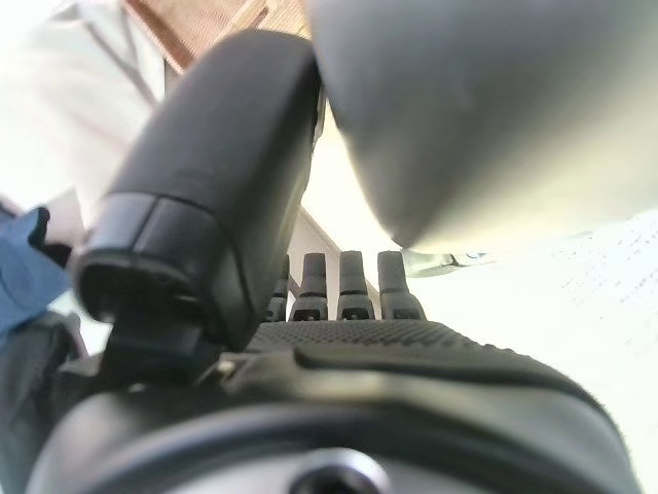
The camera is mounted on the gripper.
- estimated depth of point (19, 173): 37.6 centimetres
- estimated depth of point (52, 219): 32.9 centimetres
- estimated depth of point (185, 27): 68.5 centimetres
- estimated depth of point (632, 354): 48.7 centimetres
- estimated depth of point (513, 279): 54.9 centimetres
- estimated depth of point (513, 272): 55.0 centimetres
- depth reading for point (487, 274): 56.3 centimetres
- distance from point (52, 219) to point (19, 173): 11.1 centimetres
